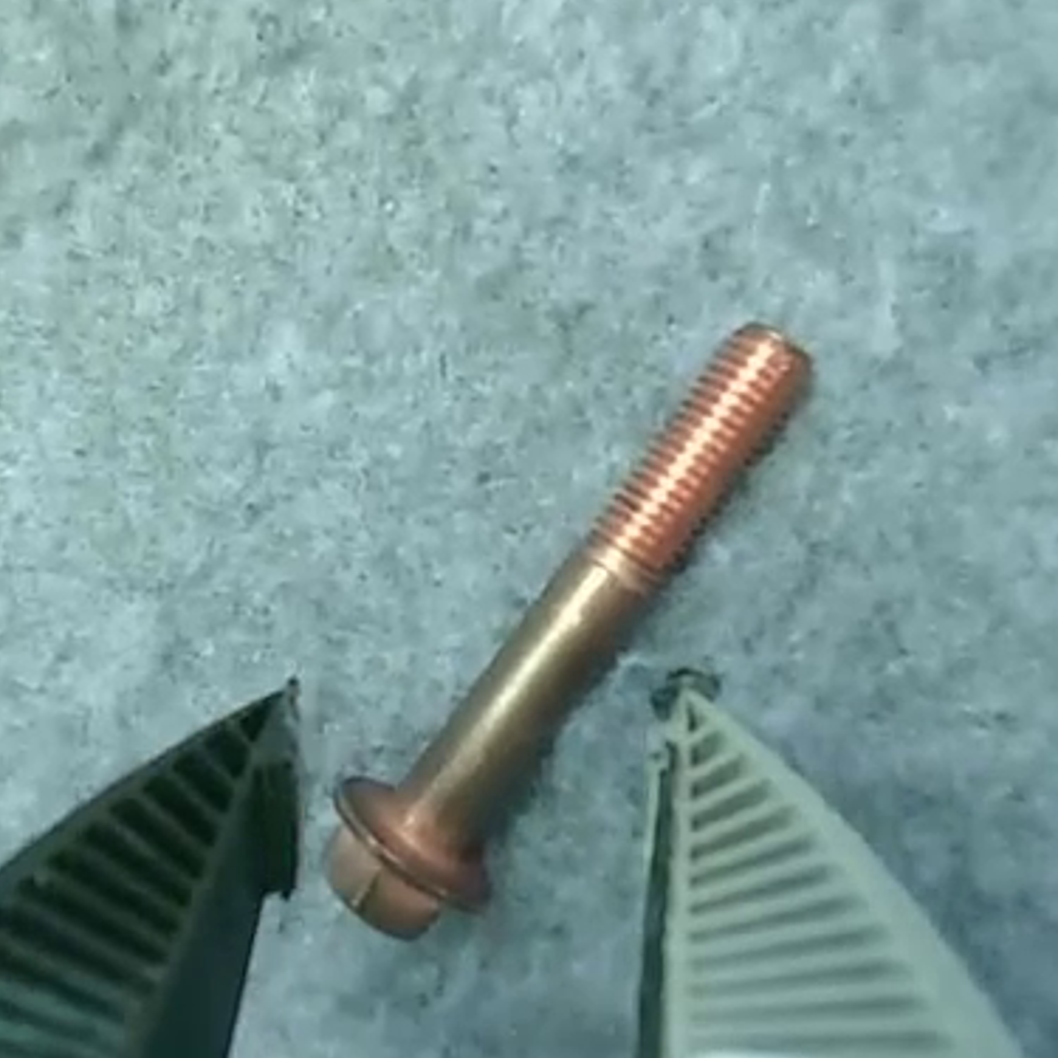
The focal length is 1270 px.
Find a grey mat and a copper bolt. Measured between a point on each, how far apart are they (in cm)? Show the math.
Grey mat: pixel (12, 277), depth ≈ 15.3 cm
Copper bolt: pixel (560, 627), depth ≈ 13.6 cm
Gap in the image plane ≈ 7.5 cm
Depth gap = 15.3 - 13.6 = 1.7 cm
Distance = √(gap in the image plane² + depth gap²) = √(7.5² + 1.7²) = 7.7 cm
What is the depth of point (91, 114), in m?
0.149
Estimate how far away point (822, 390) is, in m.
0.137
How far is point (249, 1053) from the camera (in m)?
0.159
